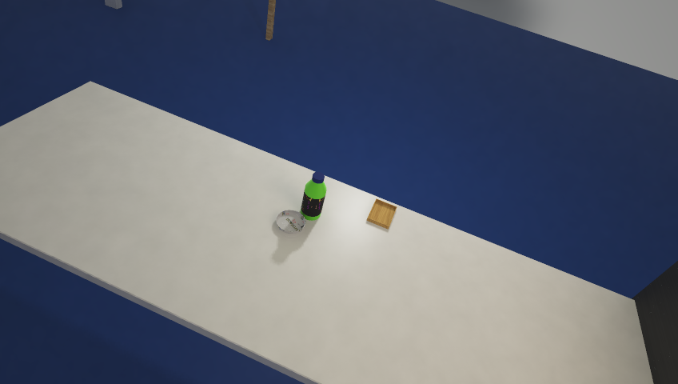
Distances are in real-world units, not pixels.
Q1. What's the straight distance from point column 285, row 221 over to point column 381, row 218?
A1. 27.2 cm

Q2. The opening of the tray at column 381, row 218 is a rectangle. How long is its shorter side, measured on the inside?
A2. 6.1 cm

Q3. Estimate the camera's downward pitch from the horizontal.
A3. 42°

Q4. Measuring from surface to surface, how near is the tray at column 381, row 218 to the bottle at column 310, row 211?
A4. 12.7 cm

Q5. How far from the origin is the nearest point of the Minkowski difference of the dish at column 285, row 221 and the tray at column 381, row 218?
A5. 17.4 cm

